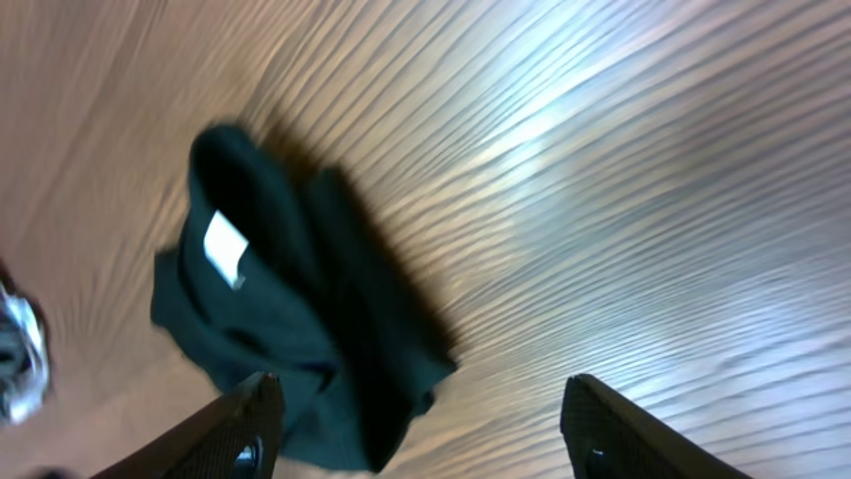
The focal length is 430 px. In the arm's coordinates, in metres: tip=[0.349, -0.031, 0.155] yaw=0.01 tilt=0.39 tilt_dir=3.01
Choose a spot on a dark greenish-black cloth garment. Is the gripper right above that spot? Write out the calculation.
Dark greenish-black cloth garment: pixel (321, 321)
Spot straight below the gripper: (538, 200)
Error right in the picture ≈ -0.103 m
Error up in the picture ≈ -0.065 m
Picture right, in the arm's axes = (cos(yaw), sin(yaw)) = (cos(0.01), sin(0.01)) = (1.000, 0.010)
Picture up, in the arm's axes = (-sin(yaw), cos(yaw)) = (-0.010, 1.000)
Move = error right × picture right + error up × picture up = -0.103 × (1.000, 0.010) + (-0.065) × (-0.010, 1.000) = (-0.102, -0.066) m
New position = tip + move = (0.349, -0.031) + (-0.102, -0.066) = (0.247, -0.097) m
Length of the move = √((-0.102)² + (-0.066)²) = 0.121 m
Lined up (within 0.02 m)? 0.121 ≥ 0.02, so no
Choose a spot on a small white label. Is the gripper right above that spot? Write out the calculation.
Small white label: pixel (226, 244)
Spot straight below the gripper: (538, 200)
Error right in the picture ≈ -0.152 m
Error up in the picture ≈ -0.021 m
Picture right, in the arm's axes = (cos(yaw), sin(yaw)) = (cos(0.01), sin(0.01)) = (1.000, 0.010)
Picture up, in the arm's axes = (-sin(yaw), cos(yaw)) = (-0.010, 1.000)
Move = error right × picture right + error up × picture up = -0.152 × (1.000, 0.010) + (-0.021) × (-0.010, 1.000) = (-0.152, -0.023) m
New position = tip + move = (0.349, -0.031) + (-0.152, -0.023) = (0.197, -0.054) m
Length of the move = √((-0.152)² + (-0.023)²) = 0.154 m
Lined up (within 0.02 m)? 0.154 ≥ 0.02, so no
